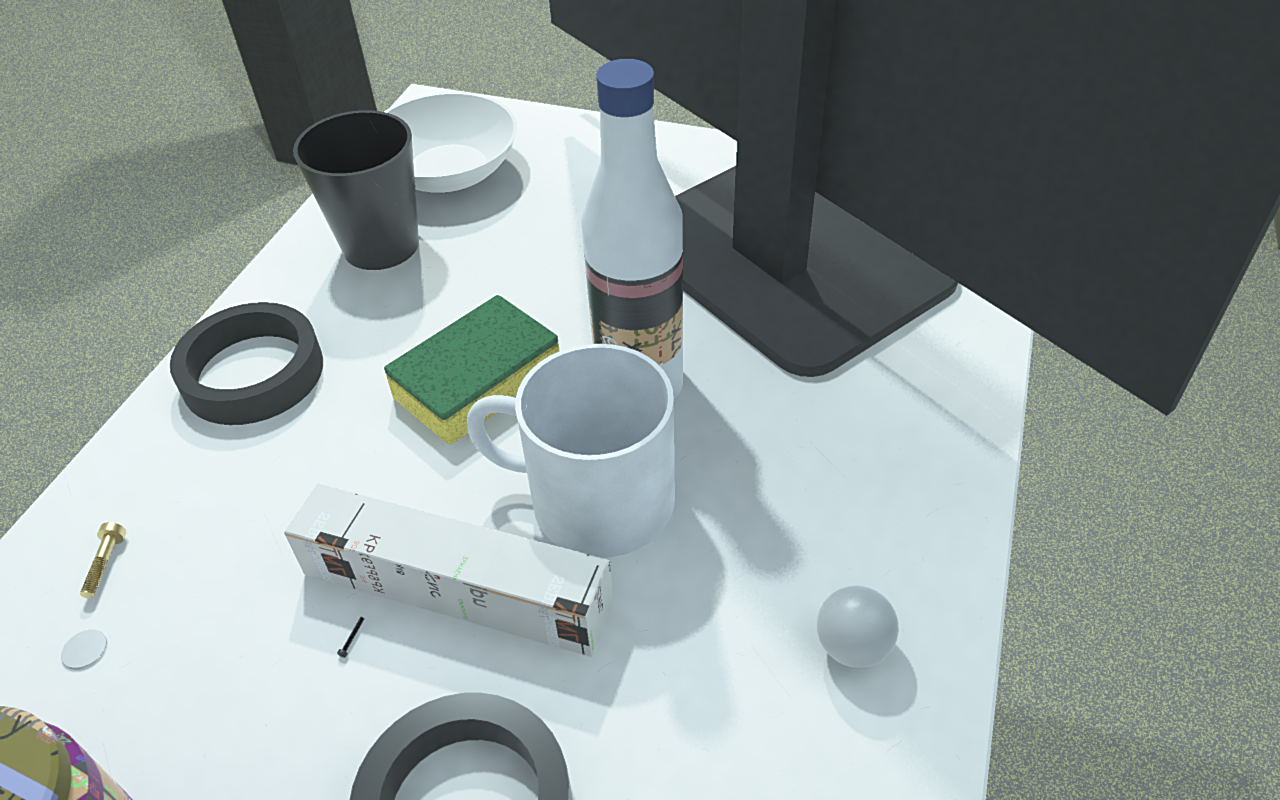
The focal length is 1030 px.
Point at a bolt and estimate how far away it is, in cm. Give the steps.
Location: (102, 556)
Edge pixels: (86, 597), (115, 523)
Size in pixels = √((115 - 86)² + (597 - 523)²) = 79 px
Actual size ≈ 4.7 cm
Distance = focal length · actual size / size in pixels = 1030 · 4.7 / 79 = 61.3 cm
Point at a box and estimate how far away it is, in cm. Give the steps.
Location: (454, 568)
Edge pixels: (292, 520), (609, 610)
Size in pixels = √((609 - 292)² + (610 - 520)²) = 330 px
Actual size ≈ 18.6 cm
Distance = focal length · actual size / size in pixels = 1030 · 18.6 / 330 = 58.1 cm
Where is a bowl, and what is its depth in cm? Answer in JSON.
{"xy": [456, 138], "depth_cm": 90.7}
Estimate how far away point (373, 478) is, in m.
0.655
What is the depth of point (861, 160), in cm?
66.4
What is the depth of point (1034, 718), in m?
1.221
